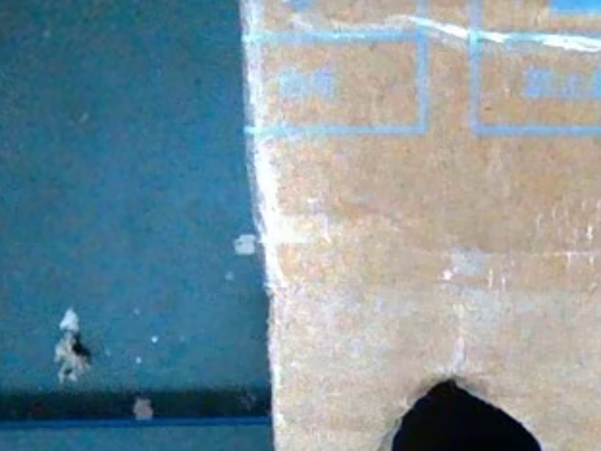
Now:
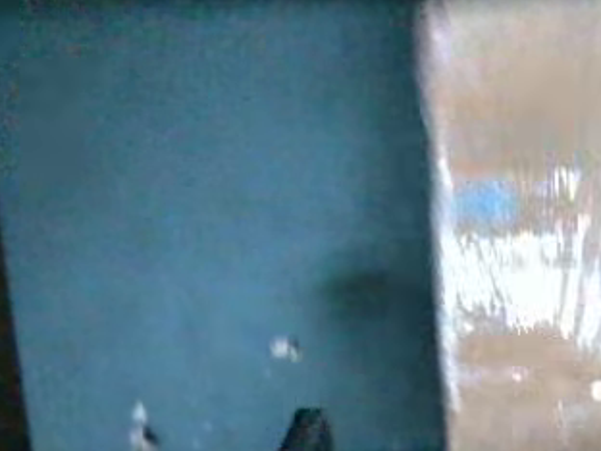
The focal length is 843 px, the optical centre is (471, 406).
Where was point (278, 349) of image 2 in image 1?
[243, 244]
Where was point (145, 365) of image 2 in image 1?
[77, 260]
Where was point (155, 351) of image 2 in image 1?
[89, 243]
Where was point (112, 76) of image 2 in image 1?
out of view
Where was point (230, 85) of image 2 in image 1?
out of view
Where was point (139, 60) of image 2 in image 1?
out of view
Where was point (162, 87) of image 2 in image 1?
out of view
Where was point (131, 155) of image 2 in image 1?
out of view
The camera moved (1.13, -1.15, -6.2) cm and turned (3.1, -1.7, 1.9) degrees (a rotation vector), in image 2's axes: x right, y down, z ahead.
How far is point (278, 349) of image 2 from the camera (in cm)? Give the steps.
Same point in image 1: (243, 244)
Lens distortion: small
Corrected for the turn = (243, 244) rotated by (-3.1, 1.7, -1.9) degrees = (267, 299)
Shift in y = 299 - 349 = -50 px
Pixels from centre = 299 - 406 = -107 px
Depth = (focal length * move down - pixels from centre * move ahead) / shift = (843 * (-1.15) - (-107) * (-6.2)) / (-50) = (-969.45 - 663.4) / (-50) = -1632.85 / (-50) = 32.7 cm
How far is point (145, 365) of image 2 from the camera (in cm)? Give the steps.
Same point in image 1: (77, 260)
Lens distortion: small
Corrected for the turn = (77, 260) rotated by (-3.1, 1.7, -1.9) degrees = (106, 321)
Shift in y = 321 - 365 = -44 px
Pixels from centre = 321 - 406 = -85 px
Depth = (focal length * move down - pixels from centre * move ahead) / shift = (843 * (-1.15) - (-85) * (-6.2)) / (-44) = (-969.45 - 527) / (-44) = -1496.45 / (-44) = 34.0 cm
